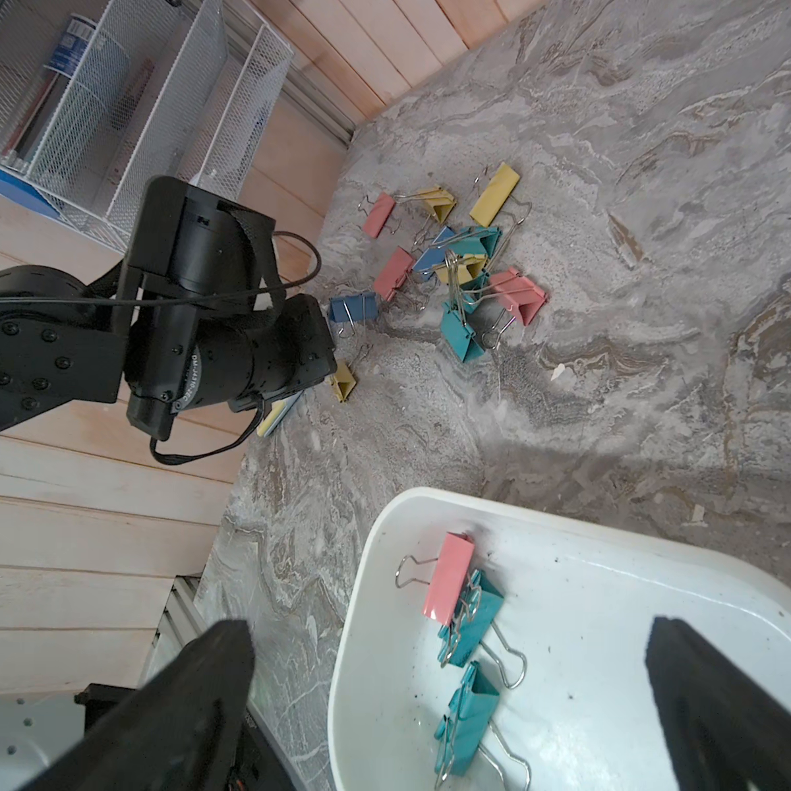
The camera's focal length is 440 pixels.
[request] How far is the pink binder clip at (519, 294) laterally from where the fingertips are?
(a) right by 1.9 in (b) left by 1.9 in
[reply] a
[request] In the approach direction, what's the distance between the fingertips and the teal binder clip at (480, 602)?
(a) 1.6 in (b) 0.9 in (c) 2.8 in (d) 4.8 in
[reply] d
[request] If you want to line up with the teal binder clip at (480, 602), is it a left or a right move?
(a) left (b) right
[reply] b
[request] Forward distance along the gripper's pointing direction, fingertips to the pink binder clip at (519, 294)?
(a) 10.8 in (b) 6.0 in
[reply] a
